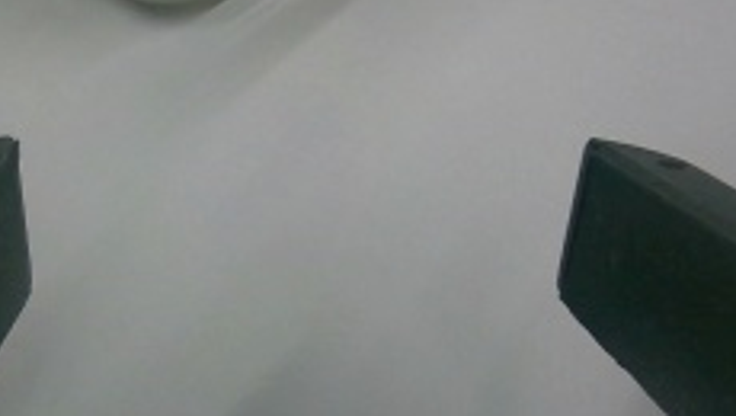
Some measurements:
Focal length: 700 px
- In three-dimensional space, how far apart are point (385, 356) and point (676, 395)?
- Best guess: 62 millimetres.
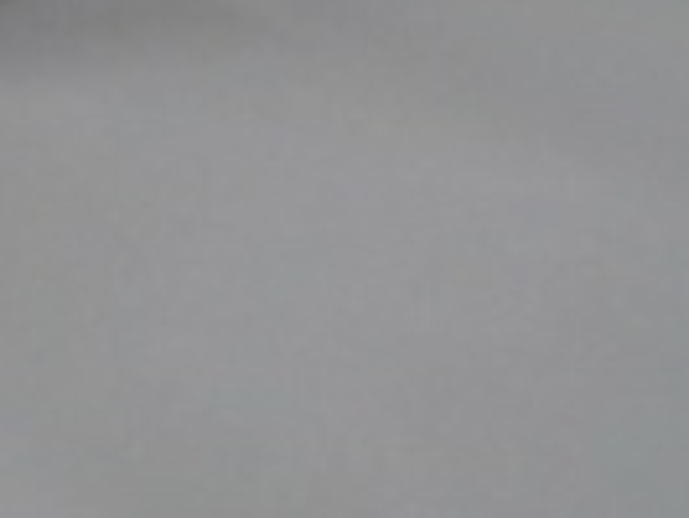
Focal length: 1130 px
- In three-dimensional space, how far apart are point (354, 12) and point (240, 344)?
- Best guess: 154 millimetres.
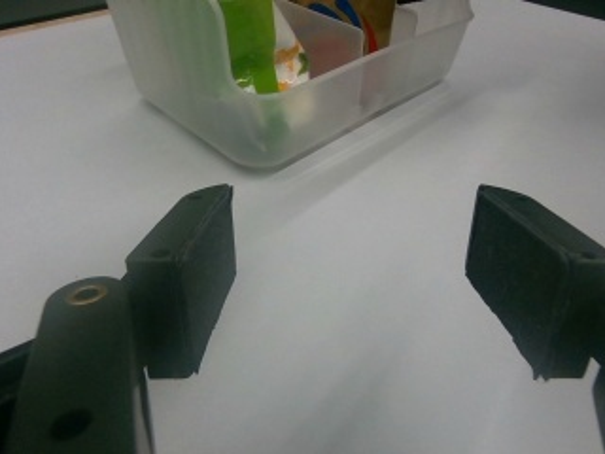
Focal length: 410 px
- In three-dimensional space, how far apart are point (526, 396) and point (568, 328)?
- Best guess: 94 millimetres.
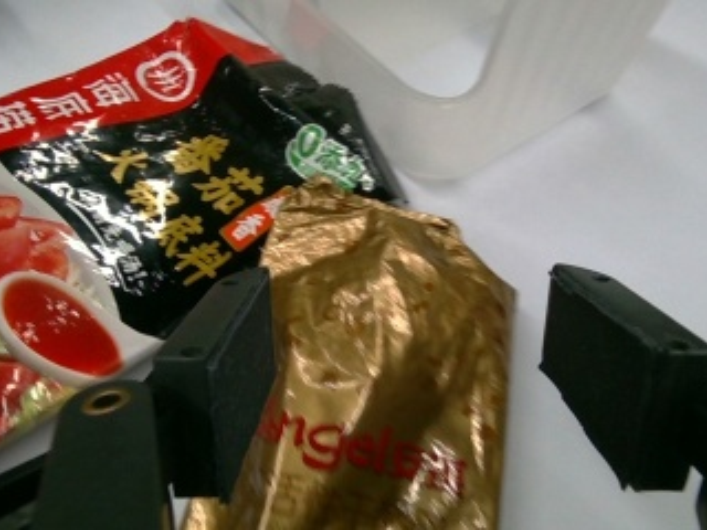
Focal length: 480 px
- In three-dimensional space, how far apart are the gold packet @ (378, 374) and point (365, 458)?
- Best guess: 21 millimetres.
